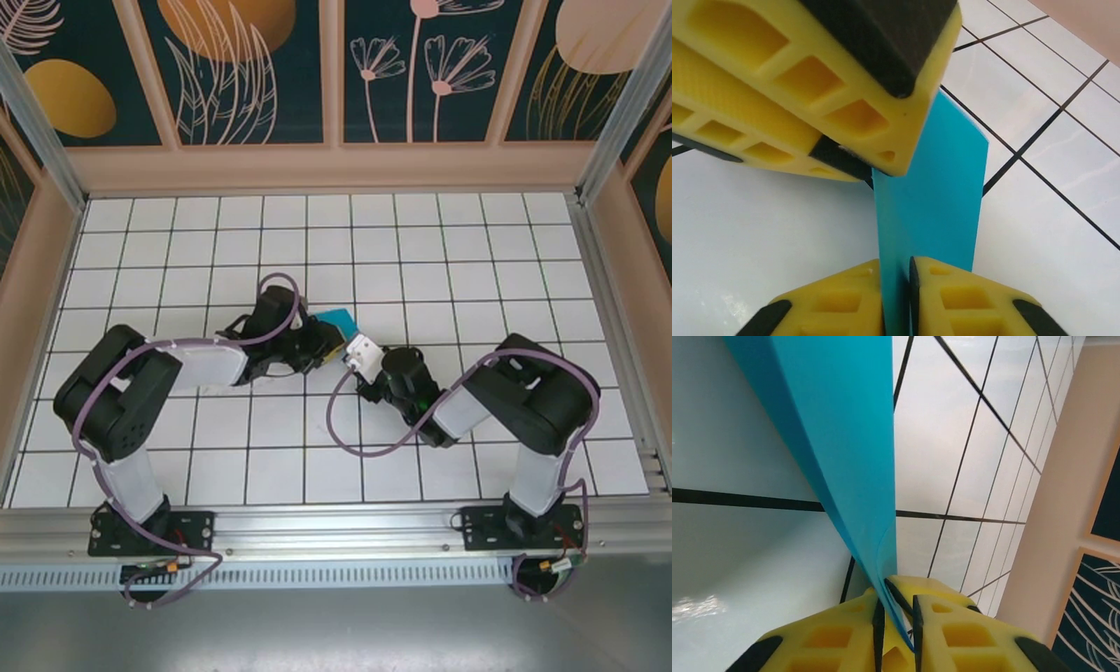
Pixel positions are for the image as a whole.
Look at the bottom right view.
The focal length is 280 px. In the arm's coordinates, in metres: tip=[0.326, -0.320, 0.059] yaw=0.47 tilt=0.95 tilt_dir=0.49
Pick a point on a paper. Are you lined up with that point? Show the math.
Paper: at (840, 441)
Where the gripper would land, going straight down: (808, 557)
Error right in the image ≈ 0.017 m
Error up in the image ≈ 0.047 m
Image right, in the arm's axes = (cos(yaw), sin(yaw)) = (cos(0.47), sin(0.47)) = (0.892, 0.453)
Image up, in the arm's axes = (-sin(yaw), cos(yaw)) = (-0.453, 0.892)
Move = error right * image right + error up * image up = 0.017 * (0.892, 0.453) + 0.047 * (-0.453, 0.892) = (-0.006, 0.050) m
Target = tip + move = (0.326, -0.320) + (-0.006, 0.050) = (0.320, -0.270) m
Length of the move = sqrt((-0.006)^2 + 0.050^2) = 0.050 m
Lined up (within 0.02 m)? 0.050 >= 0.02, so no
